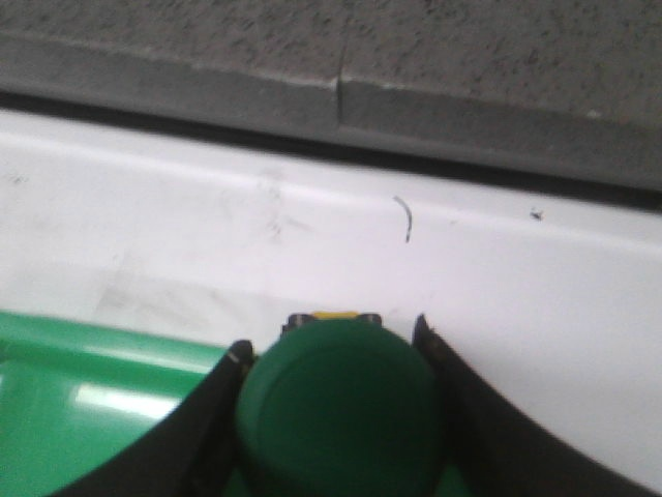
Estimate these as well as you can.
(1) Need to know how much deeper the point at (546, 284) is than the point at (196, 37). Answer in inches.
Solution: 2.4 in.
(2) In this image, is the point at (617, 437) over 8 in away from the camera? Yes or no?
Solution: Yes.
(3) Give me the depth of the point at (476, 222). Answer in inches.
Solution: 10.9 in.
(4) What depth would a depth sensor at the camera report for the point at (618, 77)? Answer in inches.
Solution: 7.8 in.
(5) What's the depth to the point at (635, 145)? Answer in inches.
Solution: 8.2 in.
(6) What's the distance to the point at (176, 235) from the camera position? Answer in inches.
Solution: 10.9 in.
